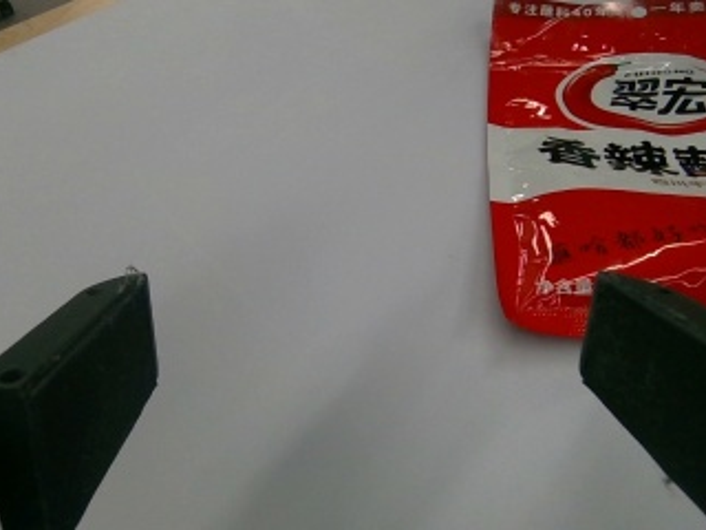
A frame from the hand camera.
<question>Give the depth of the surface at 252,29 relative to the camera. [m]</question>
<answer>0.320 m</answer>
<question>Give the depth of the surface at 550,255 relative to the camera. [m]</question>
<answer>0.181 m</answer>
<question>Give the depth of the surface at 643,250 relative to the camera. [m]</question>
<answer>0.173 m</answer>
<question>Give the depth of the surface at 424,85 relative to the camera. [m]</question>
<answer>0.274 m</answer>
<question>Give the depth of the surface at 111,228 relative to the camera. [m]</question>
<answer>0.212 m</answer>
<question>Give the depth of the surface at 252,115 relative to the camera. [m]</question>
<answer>0.261 m</answer>
